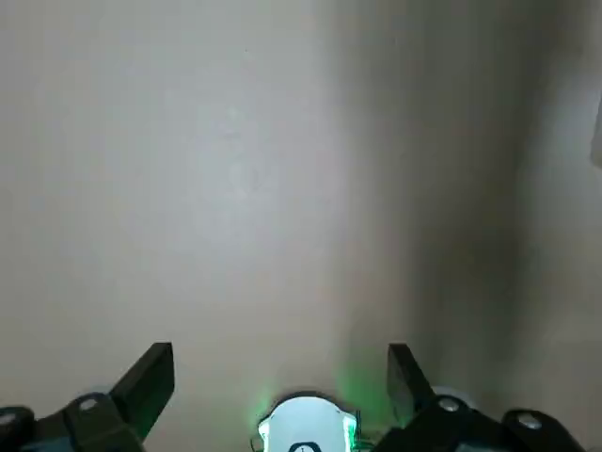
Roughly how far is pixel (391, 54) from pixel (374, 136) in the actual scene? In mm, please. 102 millimeters
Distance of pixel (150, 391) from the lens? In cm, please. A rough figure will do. 12 centimeters
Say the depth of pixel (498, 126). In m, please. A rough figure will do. 0.49 meters
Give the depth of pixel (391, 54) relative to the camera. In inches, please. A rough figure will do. 18 inches
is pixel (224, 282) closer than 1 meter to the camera yes
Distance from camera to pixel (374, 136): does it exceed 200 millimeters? yes
